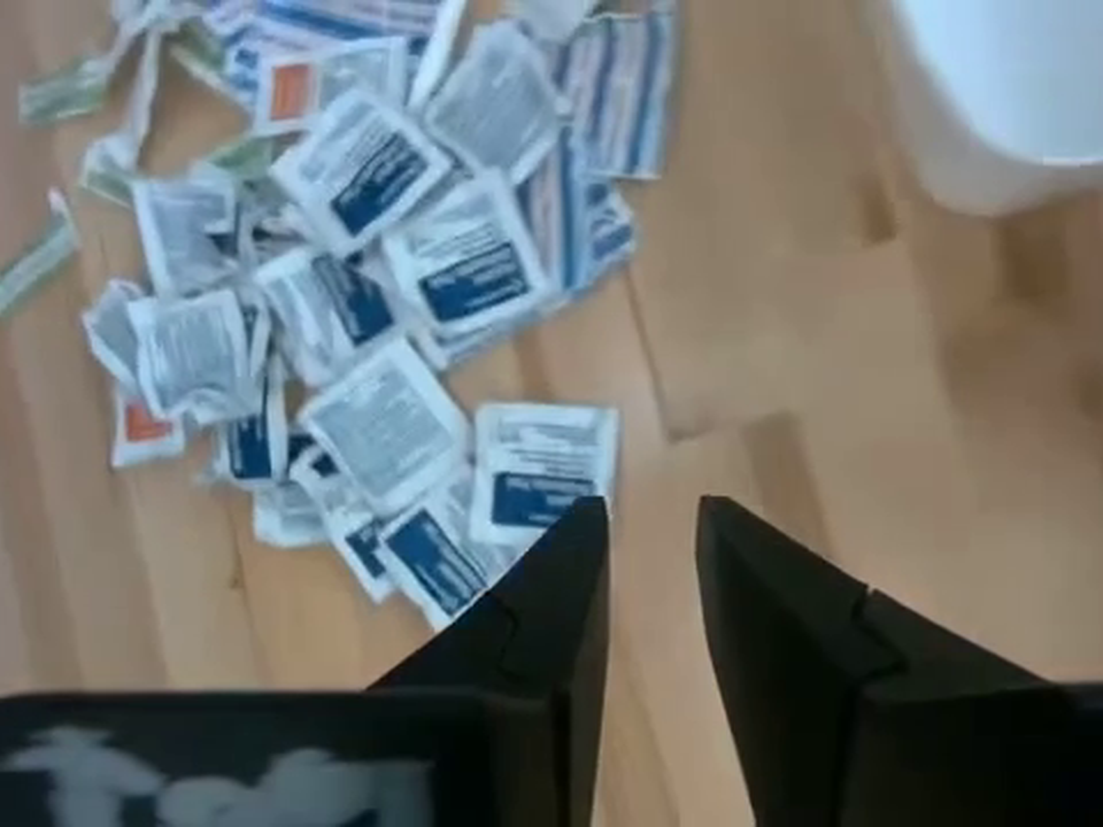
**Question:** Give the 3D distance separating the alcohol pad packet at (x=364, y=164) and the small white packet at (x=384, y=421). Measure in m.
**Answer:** 0.090 m

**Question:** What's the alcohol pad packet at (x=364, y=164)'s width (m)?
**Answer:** 0.049 m

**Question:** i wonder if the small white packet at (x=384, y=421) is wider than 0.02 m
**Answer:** Yep

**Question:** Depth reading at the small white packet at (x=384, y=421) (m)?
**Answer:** 0.269 m

